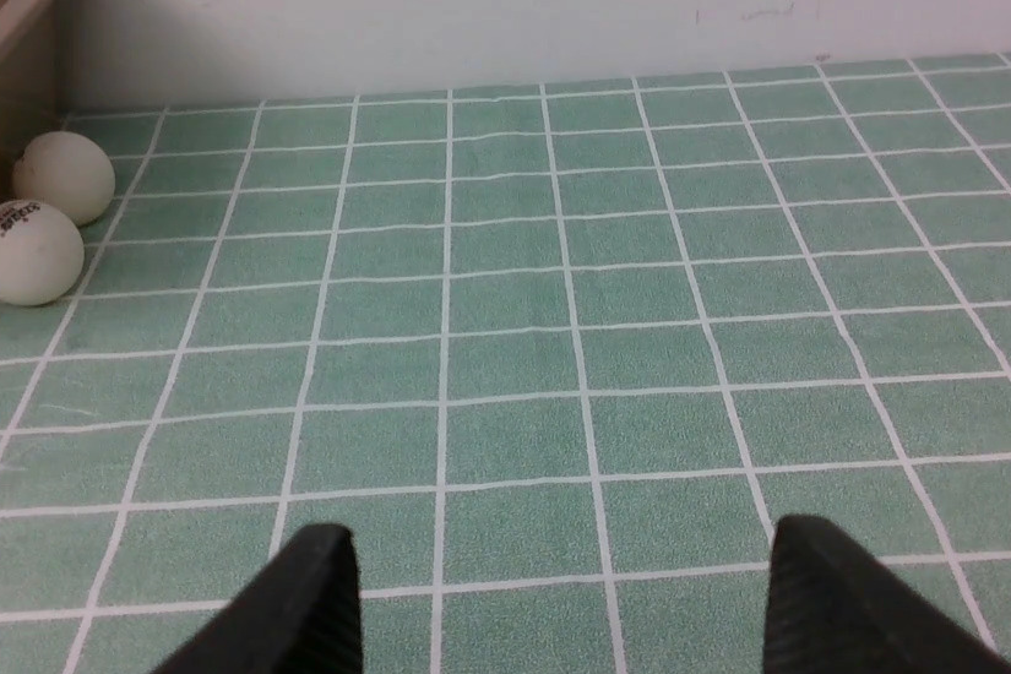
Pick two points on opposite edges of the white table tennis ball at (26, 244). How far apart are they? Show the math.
Physical size: about 3.9 cm
Edge pixels: (26, 200), (26, 305)
Apparent size = 305 - 200 = 105 px
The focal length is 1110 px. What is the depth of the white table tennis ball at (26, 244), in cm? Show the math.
Distance from the camera = focal length * physical size / apparent size = 1110 * 3.9 / 105 = 41.2 cm
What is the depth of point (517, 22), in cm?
56.6
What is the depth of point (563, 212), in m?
0.473
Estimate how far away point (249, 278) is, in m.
0.441
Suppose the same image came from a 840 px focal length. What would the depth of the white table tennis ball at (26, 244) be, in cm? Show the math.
Distance from the camera = focal length * physical size / apparent size = 840 * 3.9 / 105 = 31.2 cm
